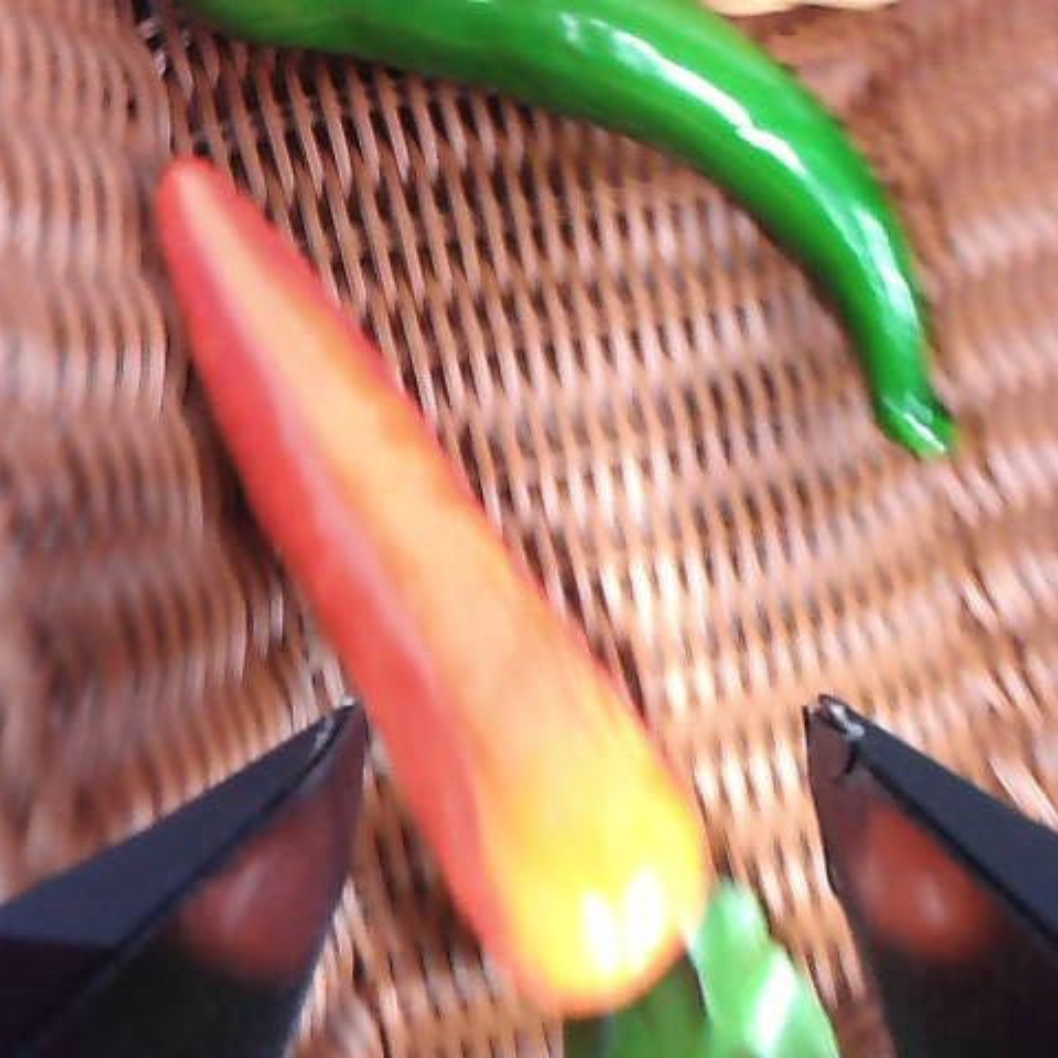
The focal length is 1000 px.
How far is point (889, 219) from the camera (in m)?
0.19
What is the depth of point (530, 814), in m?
0.10
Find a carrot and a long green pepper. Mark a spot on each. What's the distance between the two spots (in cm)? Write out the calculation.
Carrot: at (422, 620), depth ≈ 15.2 cm
Long green pepper: at (706, 113), depth ≈ 17.8 cm
Gap in the image plane ≈ 9.9 cm
Depth gap = 17.8 - 15.2 = 2.6 cm
Total distance = √(gap in the image plane² + depth gap²) = √(9.9² + 2.6²) = 10.2 cm
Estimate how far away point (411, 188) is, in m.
0.19
